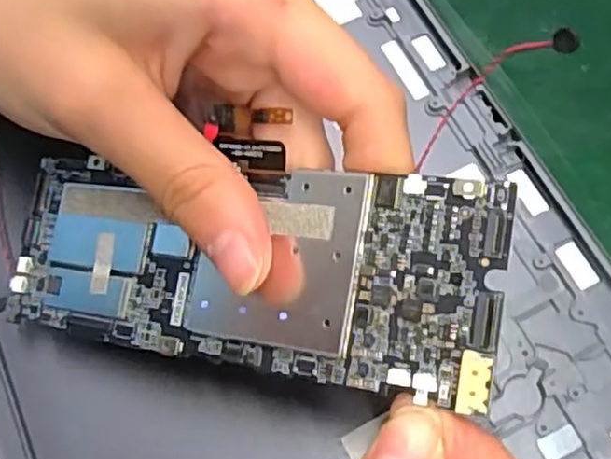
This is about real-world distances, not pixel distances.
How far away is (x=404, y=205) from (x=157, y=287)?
0.205 ft

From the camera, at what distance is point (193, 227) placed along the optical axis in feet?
0.48

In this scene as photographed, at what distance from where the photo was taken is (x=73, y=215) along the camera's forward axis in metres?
0.18

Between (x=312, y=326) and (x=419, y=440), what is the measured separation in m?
0.03

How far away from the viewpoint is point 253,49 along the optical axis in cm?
13.9

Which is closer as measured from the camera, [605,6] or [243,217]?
[243,217]

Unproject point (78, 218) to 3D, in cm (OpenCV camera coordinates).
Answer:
(-5.7, -0.3, 17.7)

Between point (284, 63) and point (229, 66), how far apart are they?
0.043ft

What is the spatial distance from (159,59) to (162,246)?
0.04 metres

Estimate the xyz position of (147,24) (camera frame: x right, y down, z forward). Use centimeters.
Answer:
(-3.1, -4.1, 13.9)

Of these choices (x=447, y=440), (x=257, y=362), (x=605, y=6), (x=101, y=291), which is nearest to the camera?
(x=447, y=440)

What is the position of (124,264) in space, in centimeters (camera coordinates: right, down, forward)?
(-4.3, 0.8, 16.8)

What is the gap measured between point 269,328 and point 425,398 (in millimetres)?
37

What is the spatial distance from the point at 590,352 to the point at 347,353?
0.08 meters

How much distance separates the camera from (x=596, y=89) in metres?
0.24

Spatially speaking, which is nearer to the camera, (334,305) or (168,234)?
(334,305)

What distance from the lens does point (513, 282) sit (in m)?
0.19

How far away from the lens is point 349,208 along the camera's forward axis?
145 mm

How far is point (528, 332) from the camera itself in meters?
0.18

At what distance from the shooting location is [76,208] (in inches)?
7.00

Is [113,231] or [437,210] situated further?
[113,231]

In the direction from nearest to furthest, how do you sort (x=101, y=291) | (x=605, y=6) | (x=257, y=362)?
(x=257, y=362) → (x=101, y=291) → (x=605, y=6)

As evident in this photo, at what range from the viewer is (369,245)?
14.2cm
